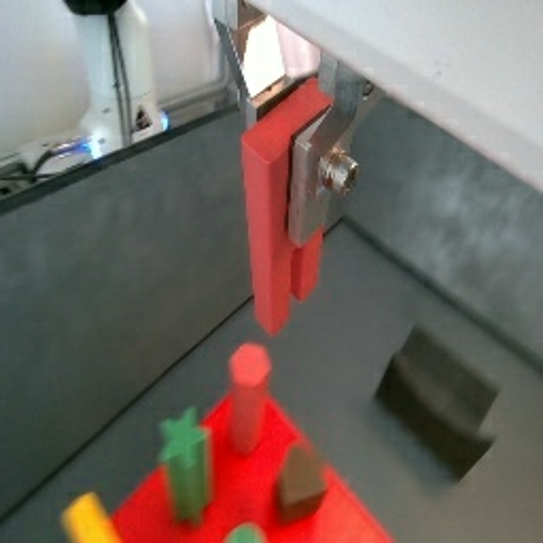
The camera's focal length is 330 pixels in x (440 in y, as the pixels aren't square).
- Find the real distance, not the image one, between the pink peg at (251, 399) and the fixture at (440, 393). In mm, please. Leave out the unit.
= 308
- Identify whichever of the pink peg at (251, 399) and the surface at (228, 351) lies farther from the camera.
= surface at (228, 351)
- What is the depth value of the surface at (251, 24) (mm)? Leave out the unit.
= 111
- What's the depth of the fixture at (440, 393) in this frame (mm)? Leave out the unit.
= 454
